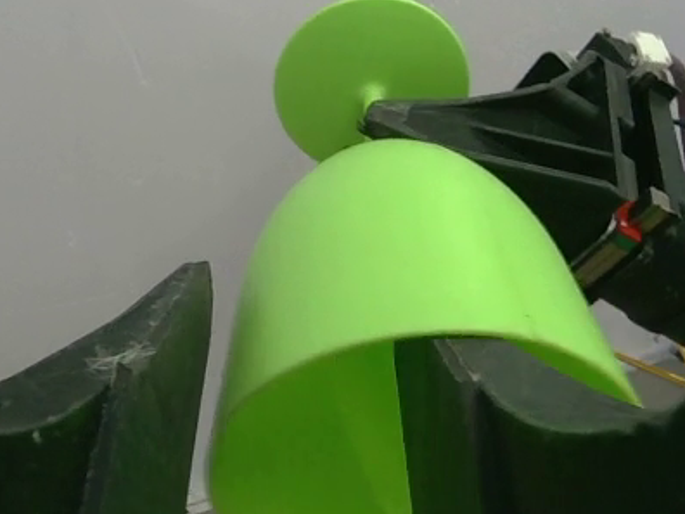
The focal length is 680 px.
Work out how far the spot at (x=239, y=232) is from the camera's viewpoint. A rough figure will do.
607 mm

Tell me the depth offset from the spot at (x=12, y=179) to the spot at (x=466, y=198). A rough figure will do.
-353 mm

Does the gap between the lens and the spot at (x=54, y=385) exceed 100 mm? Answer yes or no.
No

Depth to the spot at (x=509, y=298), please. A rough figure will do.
122 mm

